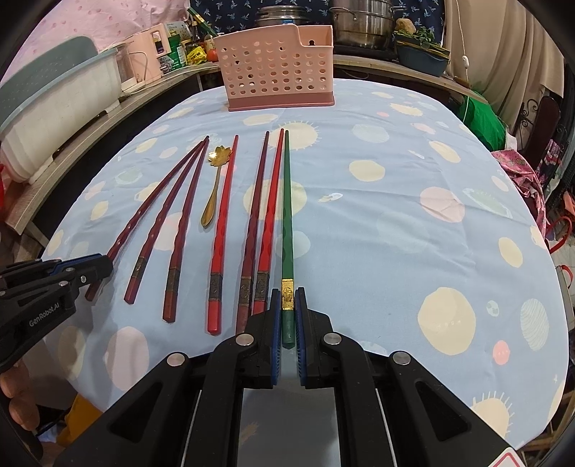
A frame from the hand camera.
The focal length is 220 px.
more distant of the counter located at 395,223 / the surface at 128,369: the counter located at 395,223
d_depth(the surface at 304,174, the green chopstick located at 286,216): 3.4 centimeters
range to the gold spoon located at 213,187: 20.4 centimeters
lens-to-surface at 431,82 distance: 52.0 centimeters
the surface at 386,197 depth estimate: 17.5 centimeters
straight-line distance the gold spoon located at 213,187 to the green chopstick located at 286,216: 8.7 centimeters
the surface at 136,339 distance from lens: 11.8 centimeters
